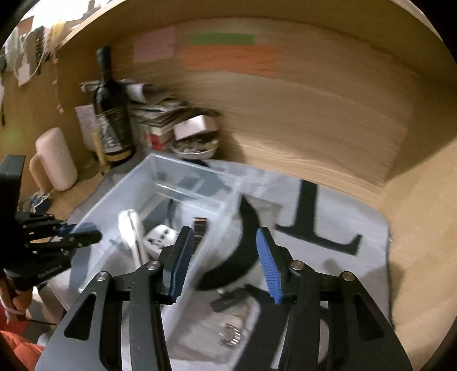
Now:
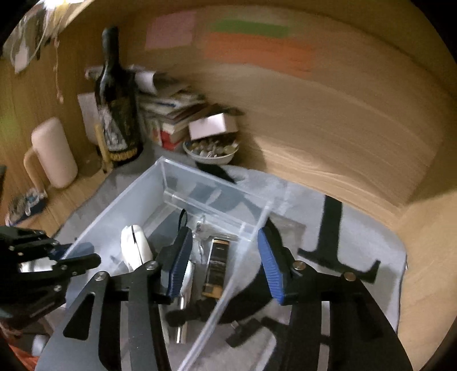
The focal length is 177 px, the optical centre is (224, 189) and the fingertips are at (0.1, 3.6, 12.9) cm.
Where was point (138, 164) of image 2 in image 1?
[132, 164]
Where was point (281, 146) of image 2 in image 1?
[257, 139]
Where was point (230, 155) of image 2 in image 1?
[211, 150]
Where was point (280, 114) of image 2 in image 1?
[253, 111]
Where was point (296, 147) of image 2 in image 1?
[270, 139]
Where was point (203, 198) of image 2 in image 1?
[189, 186]
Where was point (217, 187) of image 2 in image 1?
[201, 177]
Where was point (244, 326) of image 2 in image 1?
[229, 293]
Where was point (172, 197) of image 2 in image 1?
[162, 188]
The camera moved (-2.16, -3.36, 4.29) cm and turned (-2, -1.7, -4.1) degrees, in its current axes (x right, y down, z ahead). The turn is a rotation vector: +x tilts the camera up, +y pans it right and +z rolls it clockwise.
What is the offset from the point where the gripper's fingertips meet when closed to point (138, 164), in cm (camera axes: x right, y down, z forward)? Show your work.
Same point in image 1: (132, 164)
Lens distortion: too large to triangulate
Estimated depth ~ 30.3 cm
Right of the camera ~ -16.2 cm
Down from the camera ~ -4.8 cm
From the fingertips = (right, down, depth) - fingertips = (-16.2, -4.8, 30.3) - (0.1, 3.6, 12.9) = (-16.3, -8.4, 17.4) cm
Would closing now pinch that exact spot? no
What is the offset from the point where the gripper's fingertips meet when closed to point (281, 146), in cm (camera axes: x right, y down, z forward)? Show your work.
Same point in image 1: (257, 139)
Lens distortion: too large to triangulate
Estimated depth ~ 33.6 cm
Right of the camera ~ 11.5 cm
Down from the camera ~ -8.8 cm
From the fingertips = (right, down, depth) - fingertips = (11.5, -8.8, 33.6) - (0.1, 3.6, 12.9) = (11.4, -12.4, 20.7) cm
Would closing now pinch that exact spot? no
